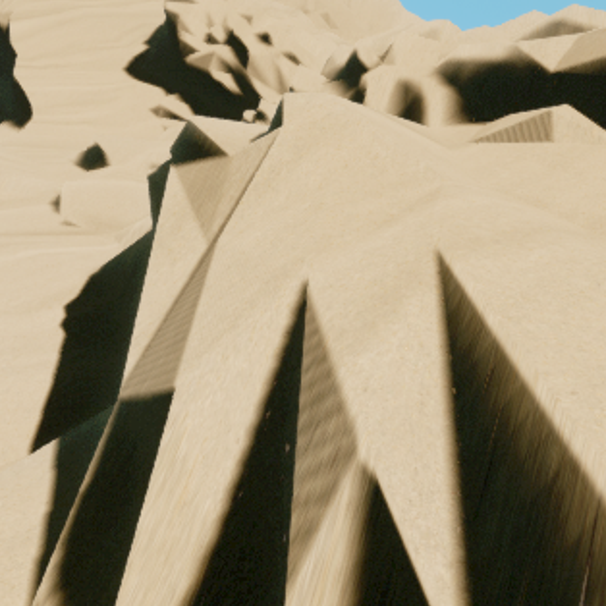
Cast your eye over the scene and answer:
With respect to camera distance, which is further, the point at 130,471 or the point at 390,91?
the point at 390,91

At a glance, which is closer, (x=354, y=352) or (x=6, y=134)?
(x=354, y=352)

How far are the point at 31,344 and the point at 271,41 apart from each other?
9.40 metres

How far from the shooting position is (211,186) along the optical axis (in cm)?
341

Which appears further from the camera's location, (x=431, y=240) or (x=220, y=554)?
(x=431, y=240)

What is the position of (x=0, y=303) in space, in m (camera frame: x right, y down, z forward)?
(-2.31, -0.03, 4.85)

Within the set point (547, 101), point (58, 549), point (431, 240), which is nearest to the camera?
point (431, 240)

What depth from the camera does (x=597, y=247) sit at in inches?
80.1

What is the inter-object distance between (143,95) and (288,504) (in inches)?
525

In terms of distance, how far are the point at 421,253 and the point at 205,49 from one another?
12.6m

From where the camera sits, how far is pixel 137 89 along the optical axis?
1354 cm

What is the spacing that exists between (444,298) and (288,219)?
1.12 meters

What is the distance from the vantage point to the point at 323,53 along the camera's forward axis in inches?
471

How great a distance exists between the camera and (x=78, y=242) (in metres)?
6.15

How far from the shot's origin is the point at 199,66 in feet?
42.0

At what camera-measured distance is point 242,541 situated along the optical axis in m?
1.65

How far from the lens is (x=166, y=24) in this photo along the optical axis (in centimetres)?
1383

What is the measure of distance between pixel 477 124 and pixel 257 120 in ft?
19.6

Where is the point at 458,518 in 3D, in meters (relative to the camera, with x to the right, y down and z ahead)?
(0.27, 0.36, 1.14)

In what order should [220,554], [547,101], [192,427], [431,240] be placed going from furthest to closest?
[547,101]
[431,240]
[192,427]
[220,554]

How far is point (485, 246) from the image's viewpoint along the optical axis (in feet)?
6.22

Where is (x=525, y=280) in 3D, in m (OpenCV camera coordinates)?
(0.58, -0.07, 1.62)

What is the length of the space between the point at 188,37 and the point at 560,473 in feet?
46.1
